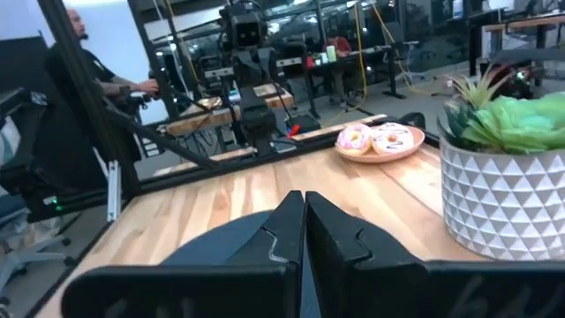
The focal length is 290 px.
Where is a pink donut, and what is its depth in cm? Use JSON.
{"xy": [356, 136], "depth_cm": 66.2}
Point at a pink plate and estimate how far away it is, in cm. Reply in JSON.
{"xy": [369, 157], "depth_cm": 60.0}
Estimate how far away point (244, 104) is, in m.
0.71
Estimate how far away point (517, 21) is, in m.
2.99
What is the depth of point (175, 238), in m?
0.52
